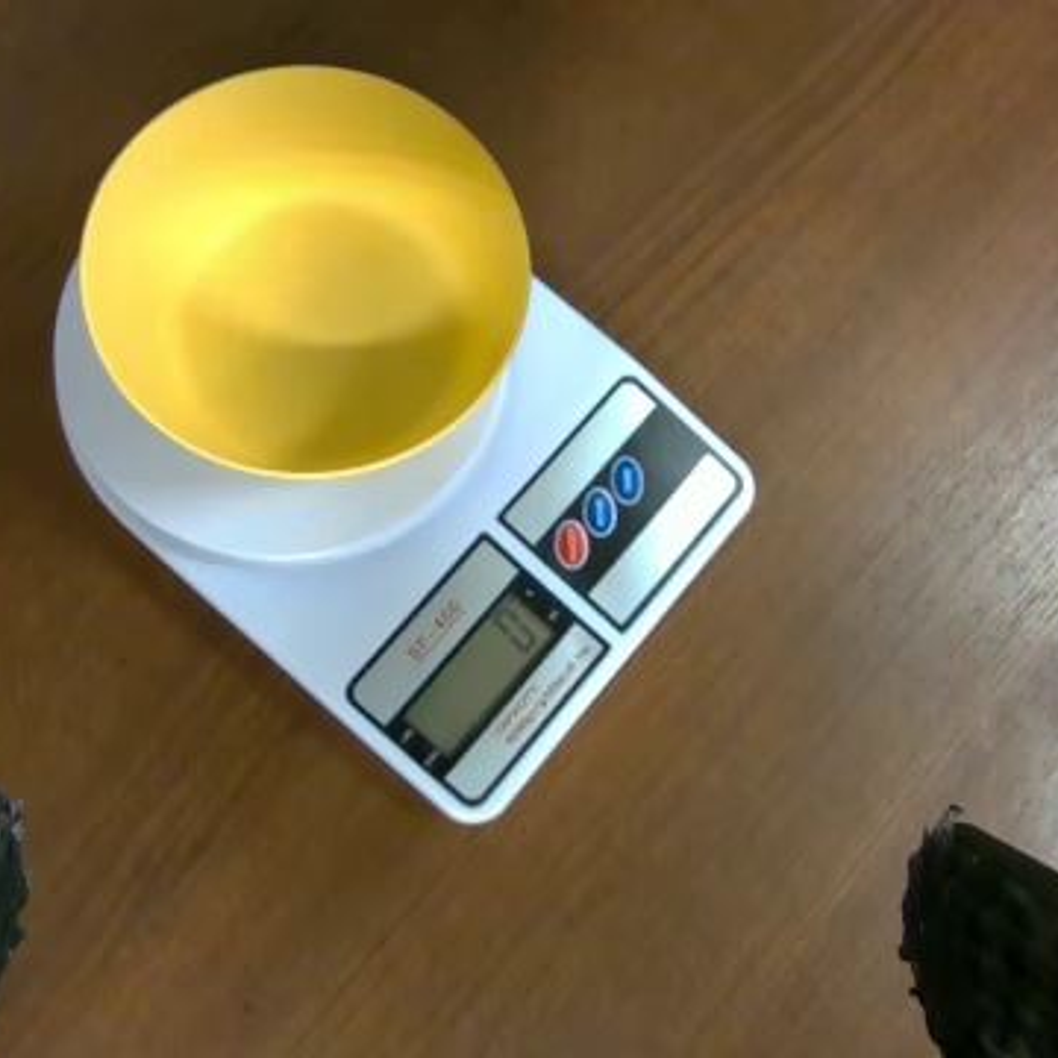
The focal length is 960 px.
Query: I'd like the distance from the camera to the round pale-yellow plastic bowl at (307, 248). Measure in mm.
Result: Roughly 299 mm.
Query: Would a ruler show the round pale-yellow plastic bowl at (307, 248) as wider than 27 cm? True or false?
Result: False.
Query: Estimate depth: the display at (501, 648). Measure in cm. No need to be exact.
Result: Roughly 31 cm.
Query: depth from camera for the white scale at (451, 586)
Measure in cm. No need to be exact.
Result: Roughly 30 cm.
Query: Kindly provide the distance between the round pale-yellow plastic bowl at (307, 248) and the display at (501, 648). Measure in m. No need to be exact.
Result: Roughly 0.14 m.
